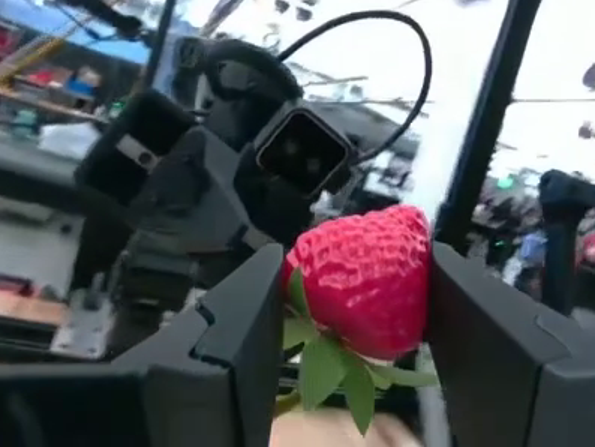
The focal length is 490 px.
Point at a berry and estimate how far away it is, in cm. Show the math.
Pixel: (360, 258)
Endpoints: (349, 348), (361, 215)
Size in the image = sqrt((361 - 349)^2 + (348 - 215)^2) = 134 px
Real size: about 2.7 cm
Distance from the camera = focal length * real size / size in the image = 490 * 2.7 / 134 = 9.9 cm
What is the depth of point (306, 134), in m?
0.289
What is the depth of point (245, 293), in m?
0.079
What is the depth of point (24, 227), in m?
3.408
